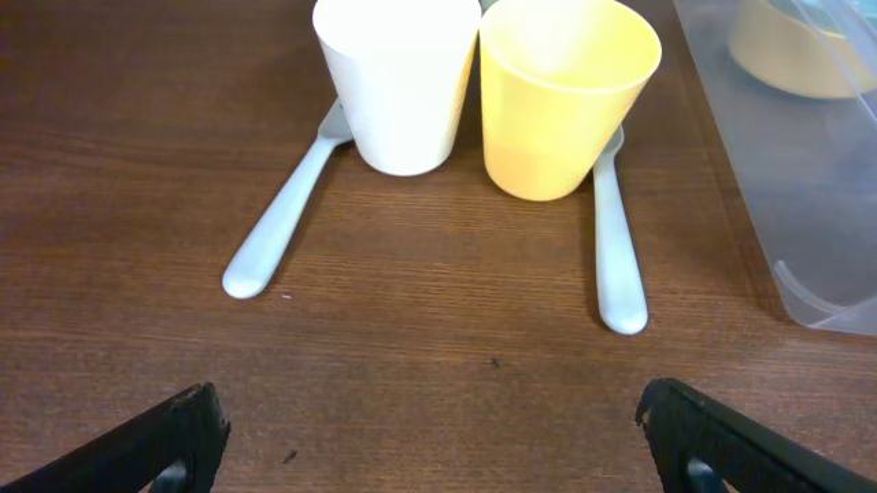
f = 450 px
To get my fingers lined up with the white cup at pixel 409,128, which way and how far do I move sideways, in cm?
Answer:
left: 1.5 cm
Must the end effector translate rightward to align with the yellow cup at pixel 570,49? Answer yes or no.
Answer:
yes
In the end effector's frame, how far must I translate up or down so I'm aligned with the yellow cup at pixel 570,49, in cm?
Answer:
up: 6.4 cm
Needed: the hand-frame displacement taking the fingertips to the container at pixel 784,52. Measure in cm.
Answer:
right: 21.0 cm, then up: 6.1 cm, then forward: 22.4 cm
